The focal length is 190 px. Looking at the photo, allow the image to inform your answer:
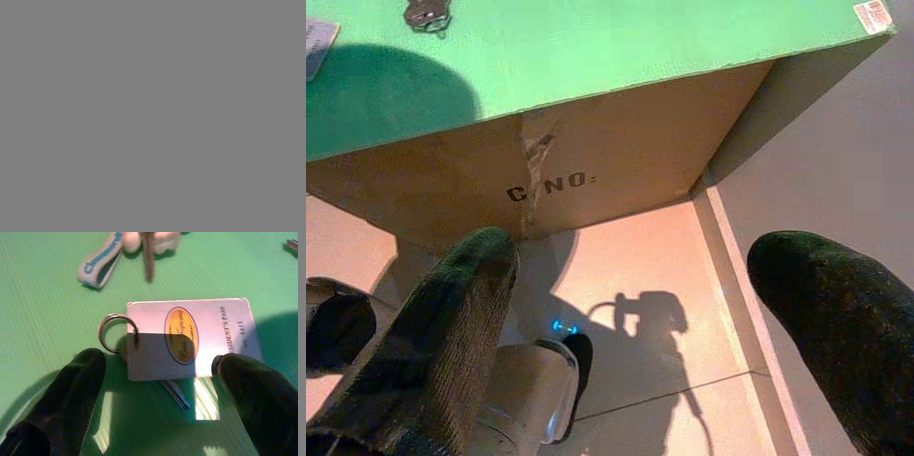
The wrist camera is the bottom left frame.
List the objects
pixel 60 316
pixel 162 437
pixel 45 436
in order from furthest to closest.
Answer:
pixel 60 316 > pixel 162 437 > pixel 45 436

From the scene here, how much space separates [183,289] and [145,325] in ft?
0.126

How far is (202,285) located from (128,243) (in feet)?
0.184

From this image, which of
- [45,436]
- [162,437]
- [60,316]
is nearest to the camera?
[45,436]

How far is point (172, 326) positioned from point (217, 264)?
0.194 ft

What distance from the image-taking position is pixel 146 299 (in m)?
0.124

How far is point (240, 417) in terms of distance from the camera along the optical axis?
81 mm

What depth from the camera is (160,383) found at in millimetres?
109

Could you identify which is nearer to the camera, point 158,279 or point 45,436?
point 45,436

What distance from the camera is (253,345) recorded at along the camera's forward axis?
11.1cm

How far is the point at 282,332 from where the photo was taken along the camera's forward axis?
0.115m

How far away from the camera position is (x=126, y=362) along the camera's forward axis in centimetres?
11.1

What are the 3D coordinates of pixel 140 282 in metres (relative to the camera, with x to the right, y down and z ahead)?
(-0.007, -0.042, 0.129)

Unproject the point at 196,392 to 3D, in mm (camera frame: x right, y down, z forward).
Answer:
(26, 27, 107)

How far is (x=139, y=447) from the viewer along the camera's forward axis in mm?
102

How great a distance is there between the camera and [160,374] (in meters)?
0.105

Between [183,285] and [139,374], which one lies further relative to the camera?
[183,285]

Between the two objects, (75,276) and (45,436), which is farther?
(75,276)

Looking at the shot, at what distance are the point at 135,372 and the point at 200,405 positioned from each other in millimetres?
41

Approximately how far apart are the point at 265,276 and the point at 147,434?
12.6 centimetres

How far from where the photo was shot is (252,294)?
12.3 cm

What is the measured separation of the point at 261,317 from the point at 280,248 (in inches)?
2.25

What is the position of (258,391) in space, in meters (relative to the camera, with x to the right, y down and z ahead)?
(0.039, 0.017, 0.069)
